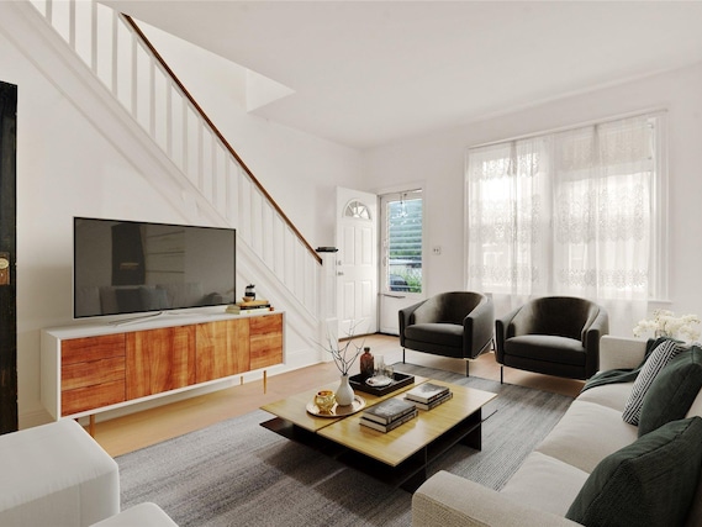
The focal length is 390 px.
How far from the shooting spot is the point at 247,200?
4.32 m

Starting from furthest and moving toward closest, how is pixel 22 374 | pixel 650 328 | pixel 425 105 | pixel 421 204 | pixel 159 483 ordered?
pixel 421 204 → pixel 425 105 → pixel 650 328 → pixel 22 374 → pixel 159 483

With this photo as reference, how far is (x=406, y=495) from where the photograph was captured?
6.18ft

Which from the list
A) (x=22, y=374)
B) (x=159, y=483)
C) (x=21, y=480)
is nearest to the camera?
(x=21, y=480)

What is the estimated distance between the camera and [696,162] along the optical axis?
10.9 feet

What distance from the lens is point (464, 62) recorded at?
3.32 meters

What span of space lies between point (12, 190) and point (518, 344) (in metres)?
3.90

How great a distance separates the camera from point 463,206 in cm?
489

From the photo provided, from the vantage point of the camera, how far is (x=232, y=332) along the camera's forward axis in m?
3.18

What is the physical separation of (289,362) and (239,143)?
2.58 metres

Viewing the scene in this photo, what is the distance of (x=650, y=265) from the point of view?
351 cm

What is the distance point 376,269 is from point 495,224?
6.61 ft

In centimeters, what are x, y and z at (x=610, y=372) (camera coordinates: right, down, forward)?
(164, 69, 238)

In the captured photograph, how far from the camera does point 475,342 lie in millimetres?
3660

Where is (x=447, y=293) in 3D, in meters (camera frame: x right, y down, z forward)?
(1.15, 0.35, 4.53)

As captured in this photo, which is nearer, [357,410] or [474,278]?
[357,410]

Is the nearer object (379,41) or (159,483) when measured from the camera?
(159,483)

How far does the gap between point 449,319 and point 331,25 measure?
10.3 feet

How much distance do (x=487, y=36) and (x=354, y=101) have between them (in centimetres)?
163

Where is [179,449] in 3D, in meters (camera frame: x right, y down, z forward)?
(-1.04, 1.13, 2.38)

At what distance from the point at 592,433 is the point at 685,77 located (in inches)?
142

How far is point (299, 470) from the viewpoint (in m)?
2.13

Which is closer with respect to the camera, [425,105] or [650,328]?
[650,328]
